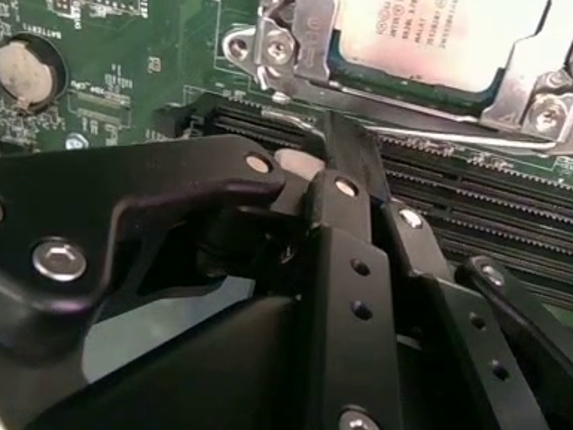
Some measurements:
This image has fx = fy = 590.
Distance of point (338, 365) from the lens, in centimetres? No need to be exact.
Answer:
7 centimetres.
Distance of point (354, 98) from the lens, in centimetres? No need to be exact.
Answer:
16 centimetres.
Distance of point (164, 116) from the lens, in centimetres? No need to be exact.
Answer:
16 centimetres.
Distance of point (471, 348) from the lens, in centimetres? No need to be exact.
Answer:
9 centimetres.
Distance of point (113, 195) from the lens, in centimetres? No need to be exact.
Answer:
9 centimetres.
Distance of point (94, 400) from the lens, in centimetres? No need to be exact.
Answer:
6 centimetres.
